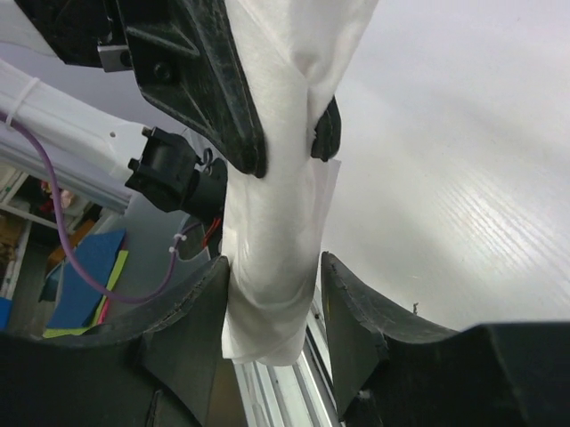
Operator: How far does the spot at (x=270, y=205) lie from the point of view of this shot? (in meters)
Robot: 0.102m.
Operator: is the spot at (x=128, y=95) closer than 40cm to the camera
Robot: Nope.
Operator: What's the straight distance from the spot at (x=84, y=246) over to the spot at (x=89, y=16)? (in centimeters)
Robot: 67.1cm.
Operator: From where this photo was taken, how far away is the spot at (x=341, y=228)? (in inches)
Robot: 14.7in.
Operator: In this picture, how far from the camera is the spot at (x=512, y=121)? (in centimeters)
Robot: 30.2cm.
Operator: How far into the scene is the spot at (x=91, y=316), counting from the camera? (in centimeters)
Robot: 63.4cm.
